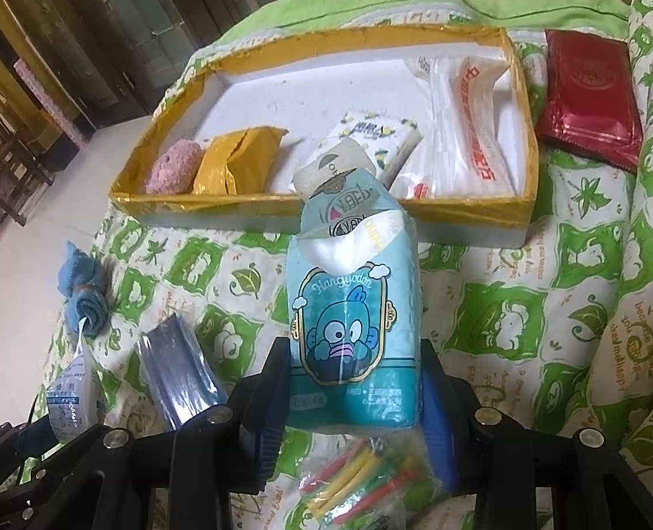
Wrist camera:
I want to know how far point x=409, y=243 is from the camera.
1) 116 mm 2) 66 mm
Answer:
1)
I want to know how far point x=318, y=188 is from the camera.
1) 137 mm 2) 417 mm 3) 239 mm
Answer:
1)
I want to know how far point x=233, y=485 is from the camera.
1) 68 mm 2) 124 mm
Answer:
1)
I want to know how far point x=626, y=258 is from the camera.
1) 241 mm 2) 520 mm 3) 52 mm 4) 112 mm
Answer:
4)
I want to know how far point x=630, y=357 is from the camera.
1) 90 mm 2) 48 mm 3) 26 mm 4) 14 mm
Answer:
1)
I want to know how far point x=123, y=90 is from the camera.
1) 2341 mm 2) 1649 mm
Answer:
2)
